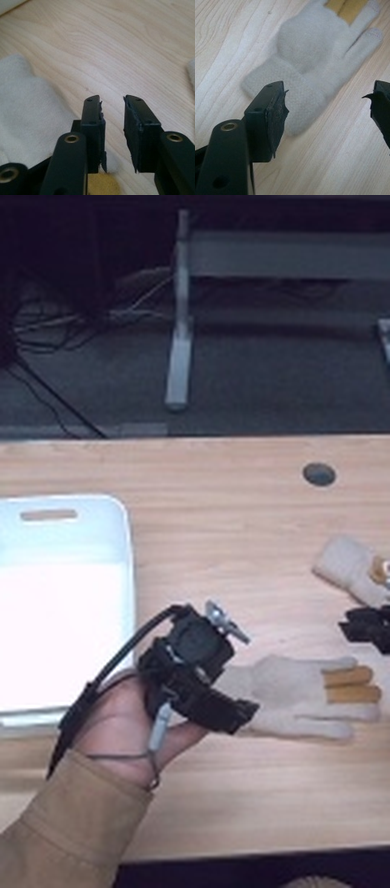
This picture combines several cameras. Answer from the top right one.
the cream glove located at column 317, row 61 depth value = 18.8cm.
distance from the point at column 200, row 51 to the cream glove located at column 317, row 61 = 12.3cm.
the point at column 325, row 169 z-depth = 17.6cm.
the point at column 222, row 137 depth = 7.0cm.
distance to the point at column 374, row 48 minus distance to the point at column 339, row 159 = 2.8cm.
